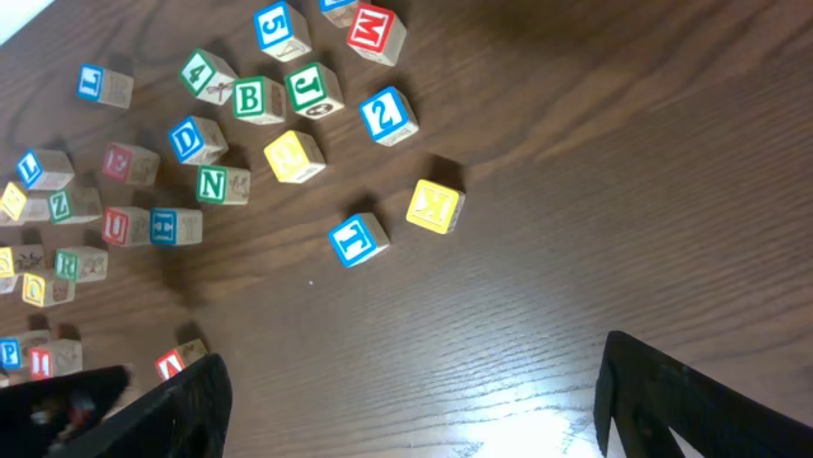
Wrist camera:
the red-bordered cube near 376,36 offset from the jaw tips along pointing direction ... 24.6 cm
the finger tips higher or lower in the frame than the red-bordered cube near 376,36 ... lower
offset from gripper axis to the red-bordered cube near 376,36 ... 2.0 cm to the left, then 7.3 cm up
